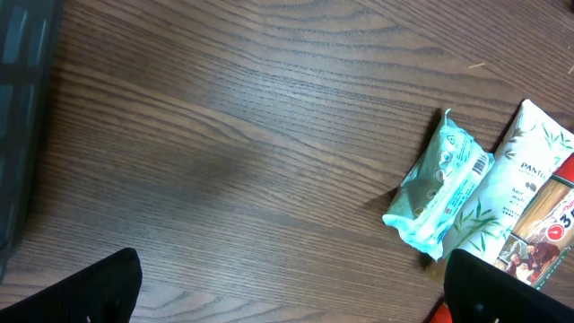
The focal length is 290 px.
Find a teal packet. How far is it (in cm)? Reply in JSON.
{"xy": [453, 165], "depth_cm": 26.2}
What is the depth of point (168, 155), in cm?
23.4
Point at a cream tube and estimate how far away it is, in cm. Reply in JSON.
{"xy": [534, 149], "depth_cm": 28.7}
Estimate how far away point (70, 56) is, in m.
0.204
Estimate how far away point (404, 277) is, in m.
0.318
